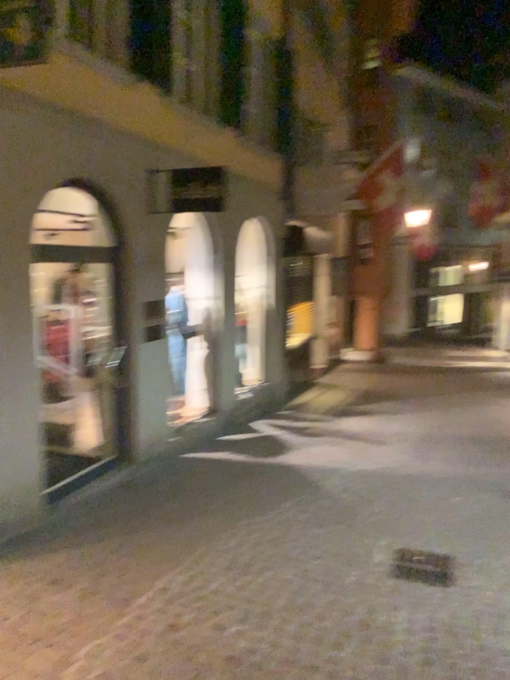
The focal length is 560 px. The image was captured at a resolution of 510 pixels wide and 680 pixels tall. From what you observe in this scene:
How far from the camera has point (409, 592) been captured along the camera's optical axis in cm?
337

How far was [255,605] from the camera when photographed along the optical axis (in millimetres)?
3139

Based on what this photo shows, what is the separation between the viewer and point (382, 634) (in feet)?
9.53

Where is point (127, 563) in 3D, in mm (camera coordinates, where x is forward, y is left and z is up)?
(3596, 806, -1471)

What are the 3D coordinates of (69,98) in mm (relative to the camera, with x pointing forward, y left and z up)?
(4180, 1370, 1737)

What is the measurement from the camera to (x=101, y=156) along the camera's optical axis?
4770mm

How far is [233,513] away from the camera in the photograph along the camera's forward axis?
15.1 feet

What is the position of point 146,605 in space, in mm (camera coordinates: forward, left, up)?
(3086, 590, -1495)

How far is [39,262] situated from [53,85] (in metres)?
1.29

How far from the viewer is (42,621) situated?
288 centimetres

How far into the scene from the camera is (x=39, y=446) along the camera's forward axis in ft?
13.9

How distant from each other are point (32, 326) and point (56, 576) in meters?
1.68

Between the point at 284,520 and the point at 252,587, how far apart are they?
45.1 inches

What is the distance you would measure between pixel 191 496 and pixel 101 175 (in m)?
2.88

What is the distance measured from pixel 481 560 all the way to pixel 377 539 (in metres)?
0.71

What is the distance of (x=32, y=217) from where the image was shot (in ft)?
13.1

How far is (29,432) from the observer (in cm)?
404
